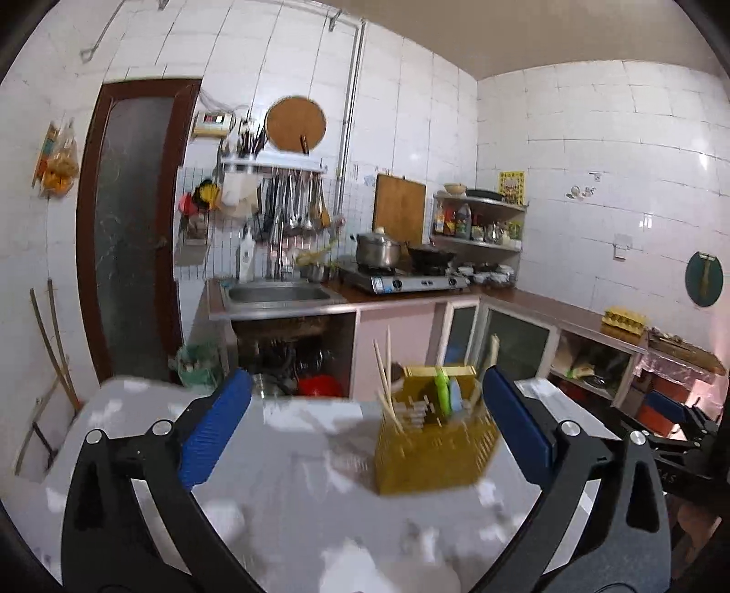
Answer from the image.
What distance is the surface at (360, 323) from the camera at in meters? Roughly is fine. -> Approx. 1.3 m
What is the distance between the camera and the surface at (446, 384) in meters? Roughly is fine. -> Approx. 0.3 m
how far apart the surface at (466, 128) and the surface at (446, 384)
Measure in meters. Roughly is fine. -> Approx. 2.5 m
